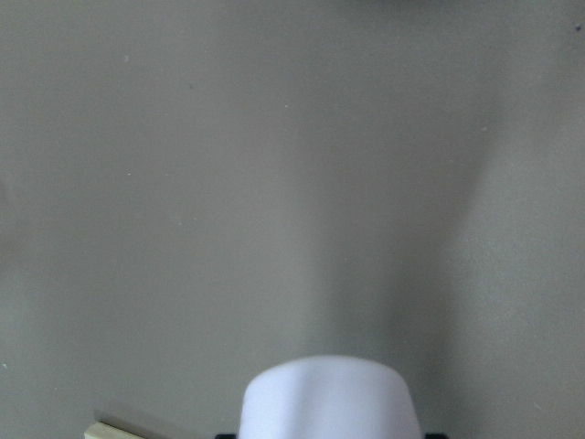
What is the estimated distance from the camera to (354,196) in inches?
10.19

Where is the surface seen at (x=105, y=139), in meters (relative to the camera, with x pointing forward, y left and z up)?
(0.309, 0.137, 0.058)

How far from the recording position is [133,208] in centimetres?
32.2

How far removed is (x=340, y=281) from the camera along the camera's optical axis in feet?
0.925

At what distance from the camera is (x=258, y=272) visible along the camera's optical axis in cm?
30.2

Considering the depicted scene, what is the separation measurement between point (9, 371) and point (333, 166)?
1.436 ft

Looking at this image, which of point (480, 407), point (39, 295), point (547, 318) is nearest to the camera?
point (547, 318)

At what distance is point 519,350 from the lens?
0.255 metres

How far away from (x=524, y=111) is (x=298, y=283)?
0.171 metres

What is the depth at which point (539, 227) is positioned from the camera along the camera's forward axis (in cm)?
22.8

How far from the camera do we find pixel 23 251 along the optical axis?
38.3 cm

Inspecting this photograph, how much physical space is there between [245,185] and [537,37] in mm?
181

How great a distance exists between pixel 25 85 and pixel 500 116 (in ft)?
1.078

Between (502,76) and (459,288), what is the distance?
12.2cm

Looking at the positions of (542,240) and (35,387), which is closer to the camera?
(542,240)

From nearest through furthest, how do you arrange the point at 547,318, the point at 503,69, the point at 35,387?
the point at 503,69, the point at 547,318, the point at 35,387

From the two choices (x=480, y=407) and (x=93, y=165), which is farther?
(x=93, y=165)

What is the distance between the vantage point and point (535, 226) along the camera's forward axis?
0.229m

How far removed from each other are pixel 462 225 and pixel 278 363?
0.173 meters

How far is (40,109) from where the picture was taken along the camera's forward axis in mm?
321

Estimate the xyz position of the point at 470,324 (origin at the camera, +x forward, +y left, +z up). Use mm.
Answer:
(260, -109, -65)

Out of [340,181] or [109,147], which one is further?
[109,147]

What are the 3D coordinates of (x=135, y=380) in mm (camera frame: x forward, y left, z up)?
(389, 145, -150)
